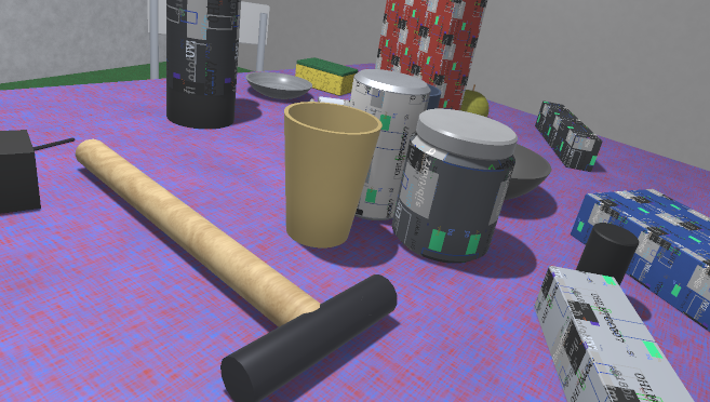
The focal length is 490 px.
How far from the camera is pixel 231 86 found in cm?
57.1

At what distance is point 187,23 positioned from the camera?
515mm

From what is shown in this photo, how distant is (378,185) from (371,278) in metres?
0.120

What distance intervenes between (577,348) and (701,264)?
165 mm

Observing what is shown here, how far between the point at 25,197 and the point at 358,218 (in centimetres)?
24.8

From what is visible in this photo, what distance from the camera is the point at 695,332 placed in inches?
13.92

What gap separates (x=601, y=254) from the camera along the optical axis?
34.5 centimetres

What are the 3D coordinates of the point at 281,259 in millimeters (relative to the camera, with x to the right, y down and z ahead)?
(-53, 42, 361)

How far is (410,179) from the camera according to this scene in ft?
1.242

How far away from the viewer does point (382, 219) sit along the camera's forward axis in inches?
17.09

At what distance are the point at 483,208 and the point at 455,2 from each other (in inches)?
14.18

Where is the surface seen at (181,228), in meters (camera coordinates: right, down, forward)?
(-0.118, 0.018, 0.341)

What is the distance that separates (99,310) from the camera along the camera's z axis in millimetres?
291

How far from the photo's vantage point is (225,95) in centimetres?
56.6

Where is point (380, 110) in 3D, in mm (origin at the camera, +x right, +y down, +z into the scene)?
(21, -72, 386)

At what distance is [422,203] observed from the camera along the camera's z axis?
0.371 metres

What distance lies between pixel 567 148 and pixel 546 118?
13.4 cm

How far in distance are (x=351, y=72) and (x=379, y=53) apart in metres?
0.062
